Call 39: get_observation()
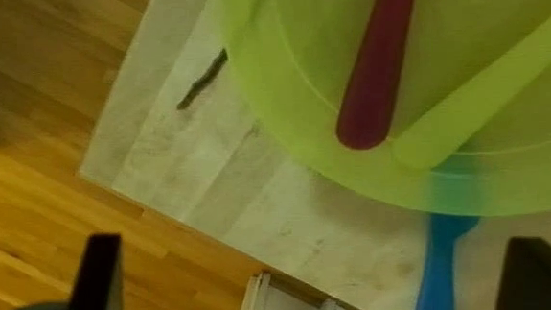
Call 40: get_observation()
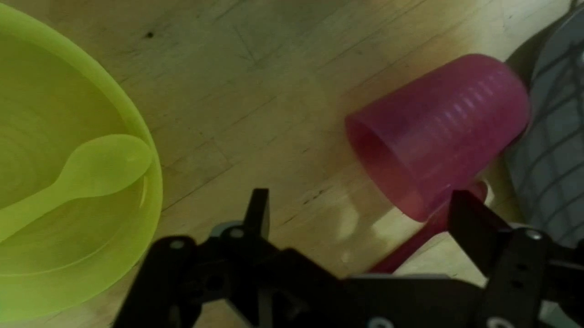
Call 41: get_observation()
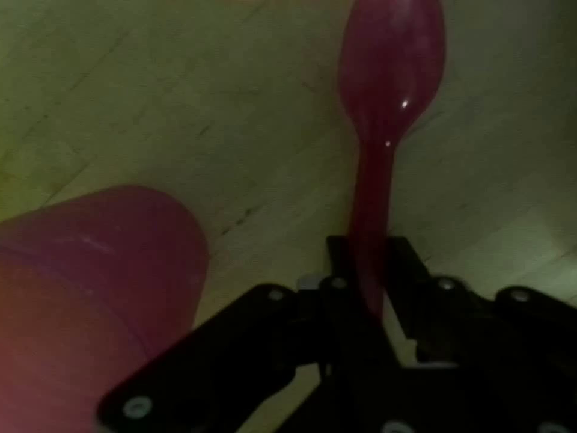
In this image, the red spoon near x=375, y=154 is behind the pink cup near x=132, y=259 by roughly 0.036 m.
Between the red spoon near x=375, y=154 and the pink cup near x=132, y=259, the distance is 0.087 m.
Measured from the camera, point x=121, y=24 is 0.155 m away.
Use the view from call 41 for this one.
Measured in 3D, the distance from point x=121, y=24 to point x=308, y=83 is 0.069 m.
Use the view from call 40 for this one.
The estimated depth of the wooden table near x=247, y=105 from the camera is 0.206 m.
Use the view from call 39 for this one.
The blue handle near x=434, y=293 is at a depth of 0.395 m.
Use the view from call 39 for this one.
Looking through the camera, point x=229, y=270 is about 1.929 m away.
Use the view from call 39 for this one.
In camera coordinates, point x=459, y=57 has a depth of 0.295 m.
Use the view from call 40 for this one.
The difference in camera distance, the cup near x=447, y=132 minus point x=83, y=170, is -0.027 m.
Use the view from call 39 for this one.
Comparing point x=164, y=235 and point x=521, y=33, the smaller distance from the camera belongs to point x=521, y=33.
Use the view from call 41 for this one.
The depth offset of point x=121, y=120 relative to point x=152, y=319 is 0.058 m.
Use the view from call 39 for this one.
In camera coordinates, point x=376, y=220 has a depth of 0.374 m.
